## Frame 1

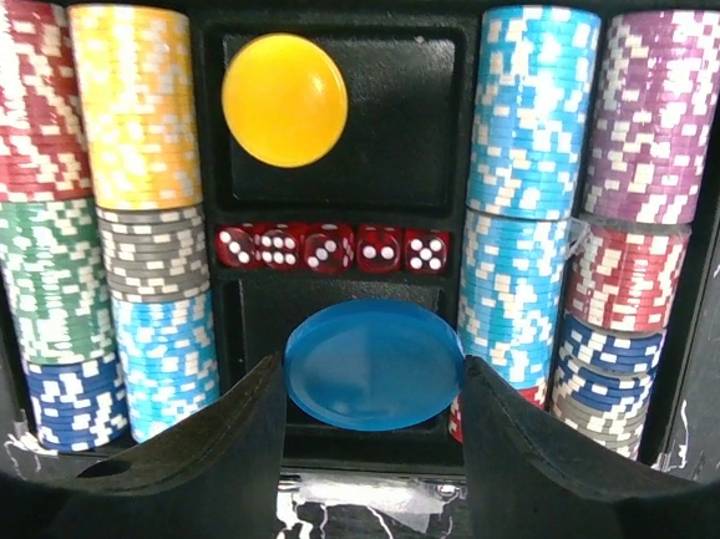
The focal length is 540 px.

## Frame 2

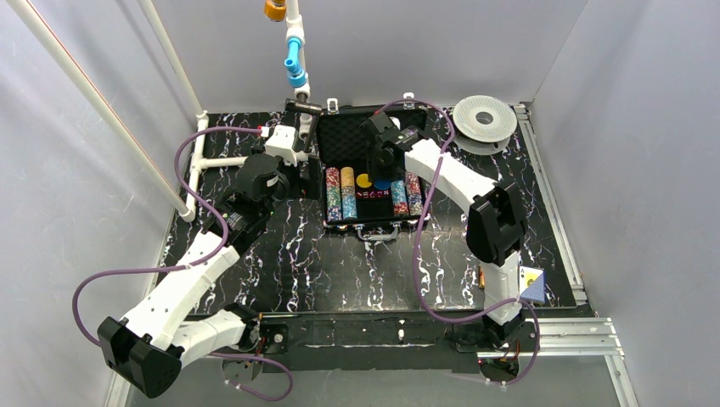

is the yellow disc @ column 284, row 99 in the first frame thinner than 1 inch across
No
